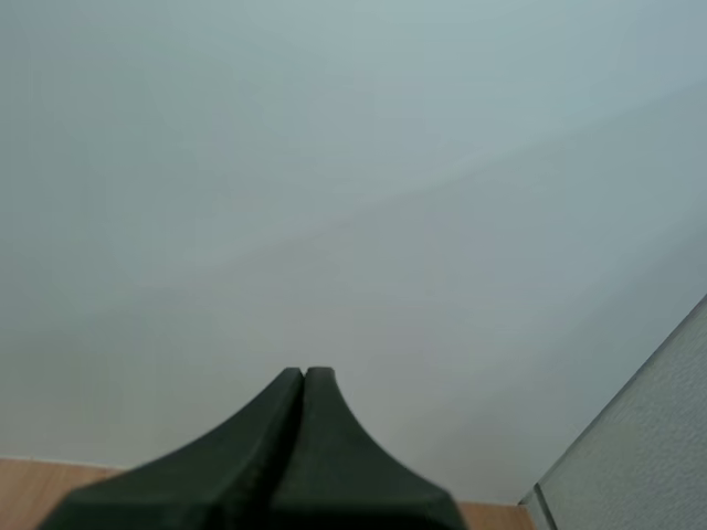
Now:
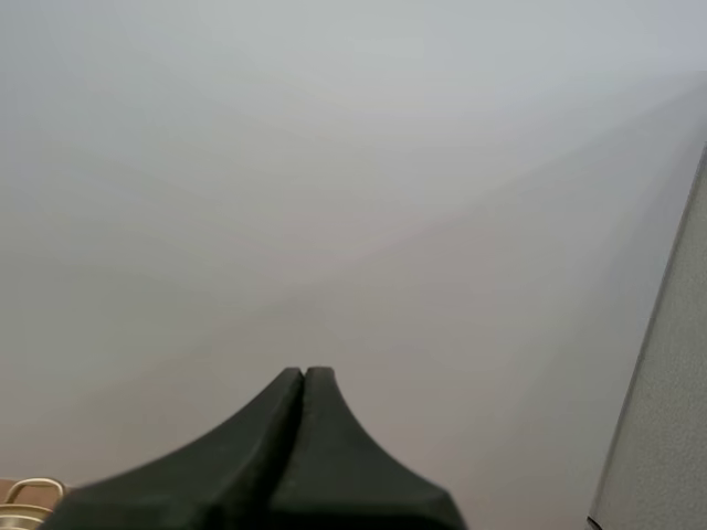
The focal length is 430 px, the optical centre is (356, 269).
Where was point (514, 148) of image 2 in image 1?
[571, 86]
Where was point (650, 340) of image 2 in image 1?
[667, 350]
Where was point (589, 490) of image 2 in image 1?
[544, 470]
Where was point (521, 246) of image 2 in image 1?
[541, 235]
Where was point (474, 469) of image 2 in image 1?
[426, 453]
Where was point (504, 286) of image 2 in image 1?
[503, 283]
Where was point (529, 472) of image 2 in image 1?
[486, 456]
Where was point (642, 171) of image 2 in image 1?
out of view
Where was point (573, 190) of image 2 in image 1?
[643, 161]
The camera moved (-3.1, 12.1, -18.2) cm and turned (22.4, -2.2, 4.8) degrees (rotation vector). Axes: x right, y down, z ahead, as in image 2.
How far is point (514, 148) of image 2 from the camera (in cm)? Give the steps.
In image 1: (571, 86)
Lens distortion: small
With the camera's turn undone = (571, 86) rotated by (-22.4, 2.2, -4.8) degrees = (564, 246)
Disparity in y = 246 - 148 = 98 px
Pixels from centre = 246 - 269 = -23 px
Depth = (focal length * move down - pixels from centre * move ahead) / disparity = (430 * 12.1 - (-23) * (-18.2)) / 98 = (5203 - 418.6) / 98 = 4784.4 / 98 = 48.8 cm
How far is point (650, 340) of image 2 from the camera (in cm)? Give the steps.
In image 1: (667, 350)
Lens distortion: small
With the camera's turn undone = (667, 350) rotated by (-22.4, 2.2, -4.8) degrees = (761, 520)
Disparity in y = 520 - 340 = 180 px
Pixels from centre = 520 - 269 = 251 px
Depth = (focal length * move down - pixels from centre * move ahead) / disparity = (430 * 12.1 - 251 * (-18.2)) / 180 = (5203 - (-4568.2)) / 180 = 9771.2 / 180 = 54.3 cm
